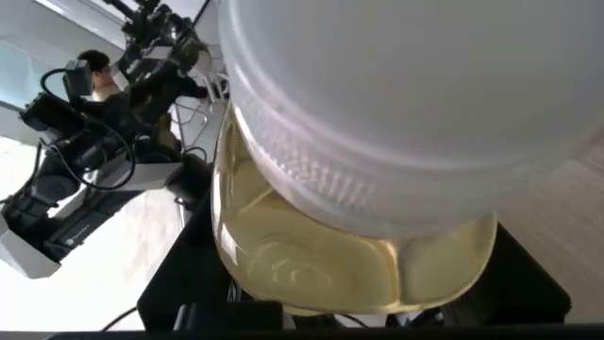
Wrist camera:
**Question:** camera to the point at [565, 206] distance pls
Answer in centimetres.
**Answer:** Roughly 32.6 cm from the viewpoint.

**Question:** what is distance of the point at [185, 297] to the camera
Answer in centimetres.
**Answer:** 7.3 cm or so.

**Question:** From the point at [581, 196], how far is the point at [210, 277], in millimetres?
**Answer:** About 398 mm apart.

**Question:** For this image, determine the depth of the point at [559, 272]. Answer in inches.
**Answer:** I'd estimate 12.1 in.

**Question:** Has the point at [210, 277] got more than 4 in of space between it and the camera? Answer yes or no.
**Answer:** No

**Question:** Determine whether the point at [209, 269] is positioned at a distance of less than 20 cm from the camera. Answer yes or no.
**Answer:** Yes

